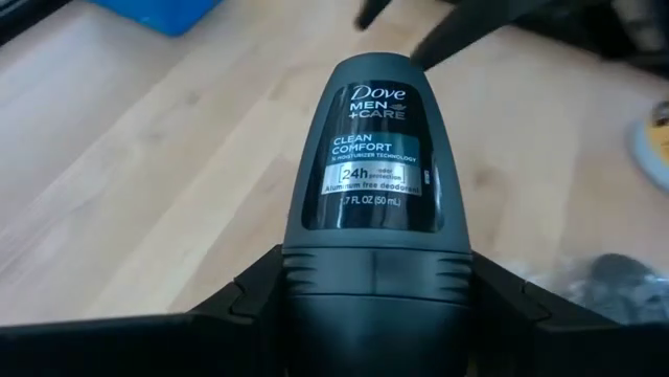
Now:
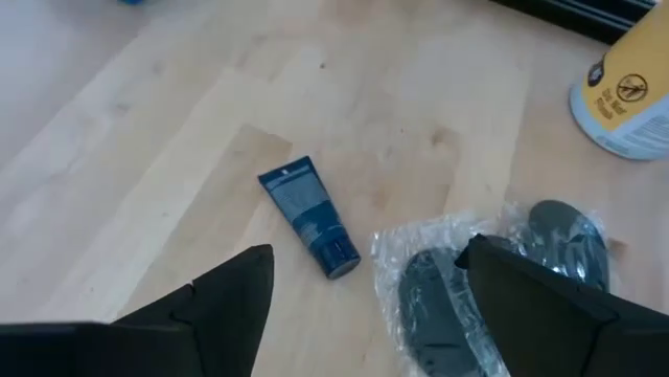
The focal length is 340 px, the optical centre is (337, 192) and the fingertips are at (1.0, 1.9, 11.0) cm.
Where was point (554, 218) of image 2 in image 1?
[620, 276]
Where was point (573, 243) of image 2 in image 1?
[649, 304]
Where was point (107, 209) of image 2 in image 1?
[133, 240]
